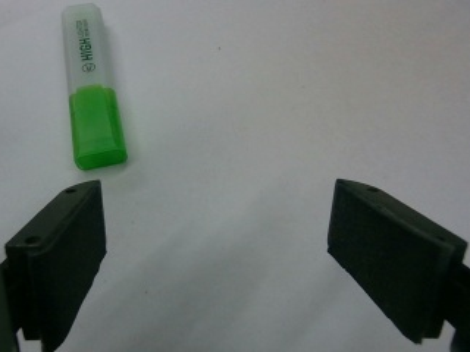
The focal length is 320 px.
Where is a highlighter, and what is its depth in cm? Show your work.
Pixel: (97, 141)
Endpoints: (69, 89), (111, 82)
Size in the image = √((111 - 69)² + (89 - 82)²) = 43 px
Physical size ≈ 2.2 cm
Distance = focal length · physical size / size in the image = 320 · 2.2 / 43 = 16.4 cm
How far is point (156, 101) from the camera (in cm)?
17.9
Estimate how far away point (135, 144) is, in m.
0.163
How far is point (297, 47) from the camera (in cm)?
20.8
